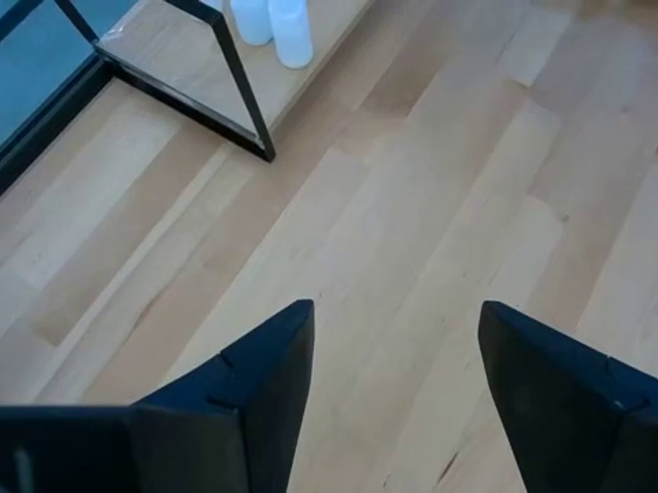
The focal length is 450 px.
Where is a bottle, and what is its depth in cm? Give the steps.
Location: (289, 40)
Endpoints: (275, 35), (310, 30)
Span in pixels = √((310 − 275)² + (35 − 30)²) = 35 px
Real span ≈ 3.1 cm
Distance = focal length × real span ÷ span in pixels = 450 × 3.1 ÷ 35 = 39.9 cm
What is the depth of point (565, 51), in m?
0.483
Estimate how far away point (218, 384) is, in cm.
6.6
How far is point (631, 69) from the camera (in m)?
0.476
